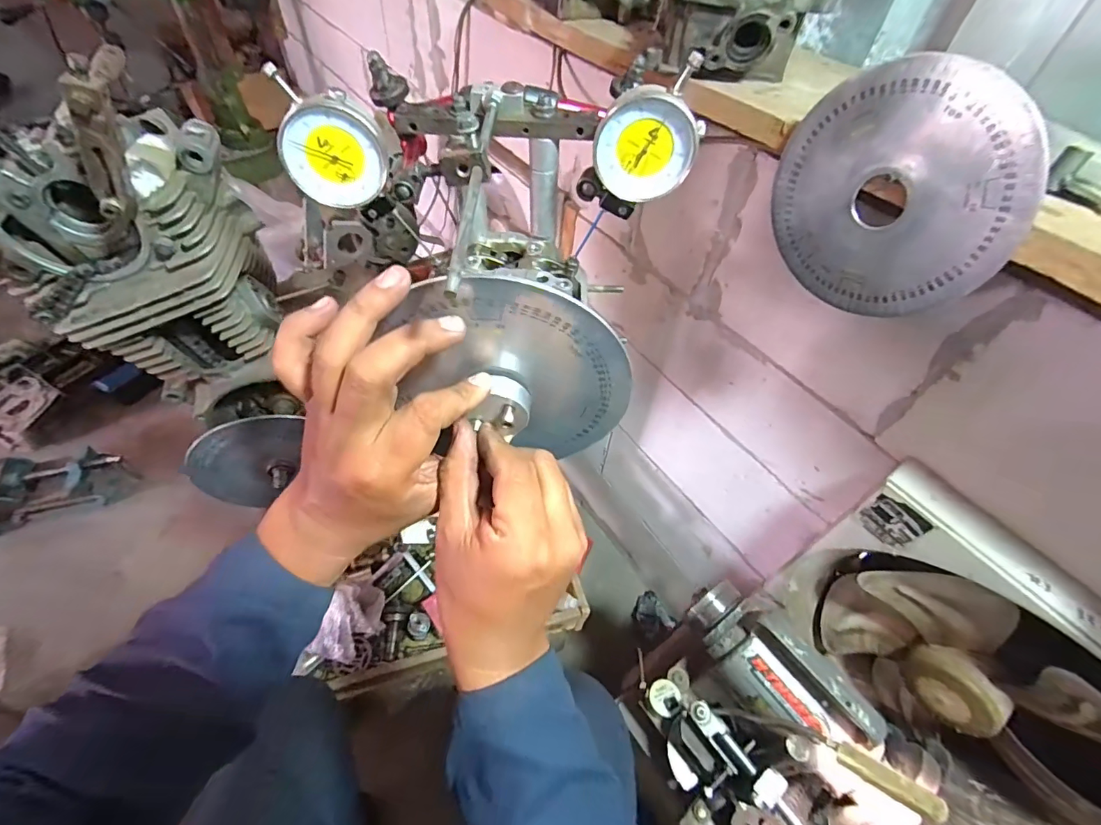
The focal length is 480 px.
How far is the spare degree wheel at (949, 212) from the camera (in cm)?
33.0
